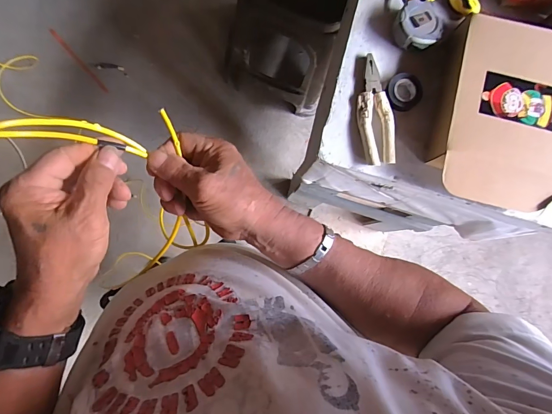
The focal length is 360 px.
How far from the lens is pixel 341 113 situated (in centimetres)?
64.5

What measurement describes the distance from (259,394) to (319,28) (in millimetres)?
1005

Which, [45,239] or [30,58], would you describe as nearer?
[45,239]

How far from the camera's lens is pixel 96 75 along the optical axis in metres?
1.293

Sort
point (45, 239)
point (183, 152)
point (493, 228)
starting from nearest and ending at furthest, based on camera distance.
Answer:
point (45, 239) → point (183, 152) → point (493, 228)

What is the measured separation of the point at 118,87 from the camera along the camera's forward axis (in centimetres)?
132.8

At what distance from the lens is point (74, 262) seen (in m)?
0.241

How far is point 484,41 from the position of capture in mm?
592

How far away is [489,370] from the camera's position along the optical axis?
22.7 cm

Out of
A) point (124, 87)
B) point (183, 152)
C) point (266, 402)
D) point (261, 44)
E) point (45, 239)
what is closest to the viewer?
point (266, 402)

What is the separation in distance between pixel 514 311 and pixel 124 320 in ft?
4.994

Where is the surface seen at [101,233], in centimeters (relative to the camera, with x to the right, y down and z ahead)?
(-12.3, 1.9, 25.1)

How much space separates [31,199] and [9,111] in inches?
51.24

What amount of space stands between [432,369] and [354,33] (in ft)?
2.045

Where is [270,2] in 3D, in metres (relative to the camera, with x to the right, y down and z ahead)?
(-0.014, -0.563, 0.977)

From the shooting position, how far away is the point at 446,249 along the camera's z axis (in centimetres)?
139.4

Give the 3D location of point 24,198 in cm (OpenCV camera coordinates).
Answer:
(-16.6, -0.6, 23.5)

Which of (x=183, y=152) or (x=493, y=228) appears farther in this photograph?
(x=493, y=228)

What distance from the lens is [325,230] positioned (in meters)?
0.312

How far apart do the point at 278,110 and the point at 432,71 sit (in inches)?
28.86

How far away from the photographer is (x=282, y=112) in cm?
136.9

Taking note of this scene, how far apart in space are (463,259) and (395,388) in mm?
1380

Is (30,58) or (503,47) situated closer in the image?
(503,47)
